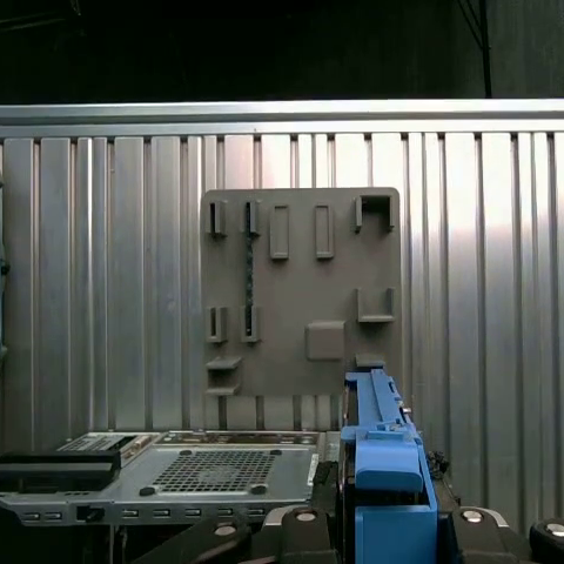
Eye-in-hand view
- Before I do anything, I need to know how wide the gray slotted fixture plate at (324, 243) is. [inches] A rough figure will do. Leave out the unit.
= 8
- How far from the camera would you say the gray slotted fixture plate at (324, 243) is (inches)? A rough figure will do. Leave out the unit.
= 19
